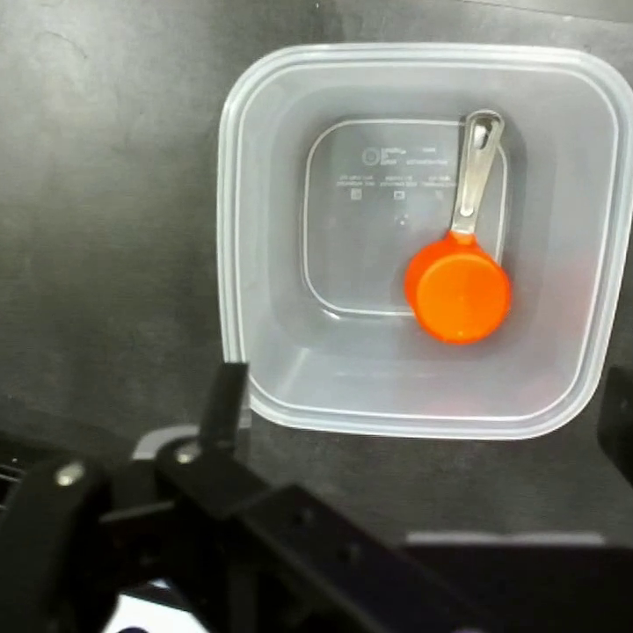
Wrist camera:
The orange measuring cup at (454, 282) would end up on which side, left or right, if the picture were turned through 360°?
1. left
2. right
2
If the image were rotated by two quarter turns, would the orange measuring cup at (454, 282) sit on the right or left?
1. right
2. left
2
